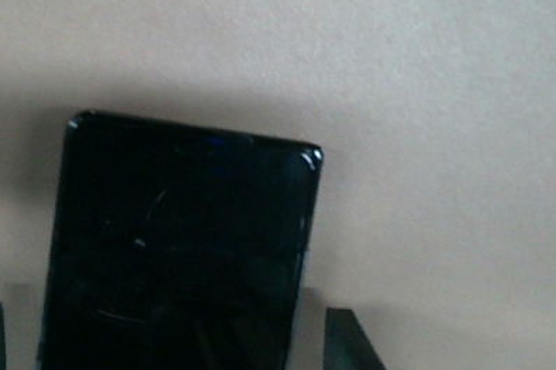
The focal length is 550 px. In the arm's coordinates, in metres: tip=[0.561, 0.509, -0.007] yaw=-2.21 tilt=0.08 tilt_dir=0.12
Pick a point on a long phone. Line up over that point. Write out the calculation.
Long phone: at (173, 286)
Going straight down, the gripper lands at: (168, 318)
Offset right in the image ≈ 0.003 m
Offset up in the image ≈ 0.013 m
Image right, in the arm's axes = (cos(yaw), sin(yaw)) = (cos(-2.21), sin(-2.21)) = (-0.597, -0.803)
Image up, in the arm's axes = (-sin(yaw), cos(yaw)) = (0.803, -0.597)
Move = offset right * image right + offset up * image up = 0.003 * (-0.597, -0.803) + 0.013 * (0.803, -0.597) = (0.009, -0.010) m
New position = tip + move = (0.561, 0.509) + (0.009, -0.010) = (0.570, 0.499) m
Length of the move = sqrt(0.009^2 + (-0.010)^2) = 0.013 m
Lined up before the move (within 0.02 m)? 0.013 < 0.02, so yes
